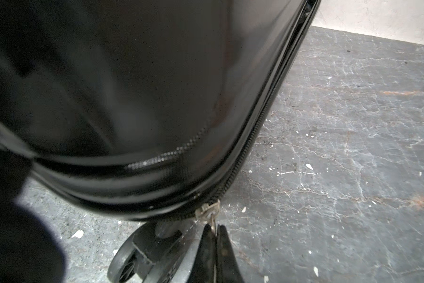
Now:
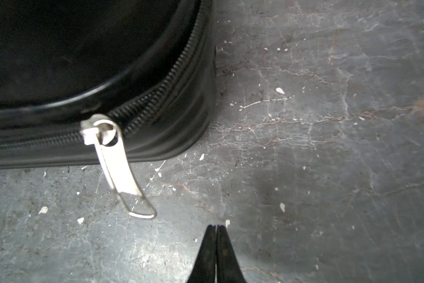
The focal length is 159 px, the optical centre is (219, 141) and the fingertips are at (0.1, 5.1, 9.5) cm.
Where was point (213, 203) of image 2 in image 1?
[253, 256]
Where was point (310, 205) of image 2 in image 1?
[340, 273]
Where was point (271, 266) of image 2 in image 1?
out of view
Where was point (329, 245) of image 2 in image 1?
out of view
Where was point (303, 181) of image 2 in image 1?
[332, 249]
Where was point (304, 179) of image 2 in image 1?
[333, 247]
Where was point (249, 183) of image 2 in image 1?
[285, 242]
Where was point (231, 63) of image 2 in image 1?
[270, 137]
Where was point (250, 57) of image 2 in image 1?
[285, 135]
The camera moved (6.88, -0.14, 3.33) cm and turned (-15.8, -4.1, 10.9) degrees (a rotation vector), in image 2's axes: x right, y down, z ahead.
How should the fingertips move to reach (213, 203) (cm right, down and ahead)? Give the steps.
Same point in image 1: (253, 256)
Lens distortion: small
With the camera's turn undone = (253, 256) rotated by (15.8, 4.1, -10.9) degrees = (275, 193)
Disparity in x = 275 − 213 = 62 px
Pixels from centre = 275 − 219 = 56 px
Depth = (focal length × move right − pixels from centre × move ahead) ÷ disparity = (159 × 6.88 − 56 × 3.33) ÷ 62 = (1093.92 − 186.48) ÷ 62 = 907.44 ÷ 62 = 14.6 cm
Right of the camera ≈ -0.5 cm
Down from the camera ≈ 5.3 cm
From the fingertips = (right, down, depth) − fingertips = (-0.5, 5.3, 14.6) − (0.1, 5.1, 9.5) = (-0.6, 0.2, 5.1) cm
Between the fingers? no
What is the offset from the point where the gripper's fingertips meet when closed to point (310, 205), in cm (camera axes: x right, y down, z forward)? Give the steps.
Same point in image 1: (340, 273)
Lens distortion: small
With the camera's turn undone = (340, 273) rotated by (15.8, 4.1, -10.9) degrees = (356, 195)
Disparity in x = 356 − 310 = 46 px
Pixels from centre = 356 − 219 = 137 px
Depth = (focal length × move right − pixels from centre × move ahead) ÷ disparity = (159 × 6.88 − 137 × 3.33) ÷ 46 = (1093.92 − 456.21) ÷ 46 = 637.71 ÷ 46 = 13.9 cm
Right of the camera ≈ 8.0 cm
Down from the camera ≈ 5.2 cm
From the fingertips = (right, down, depth) − fingertips = (8.0, 5.2, 13.9) − (0.1, 5.1, 9.5) = (7.9, 0.1, 4.4) cm
Between the fingers? no
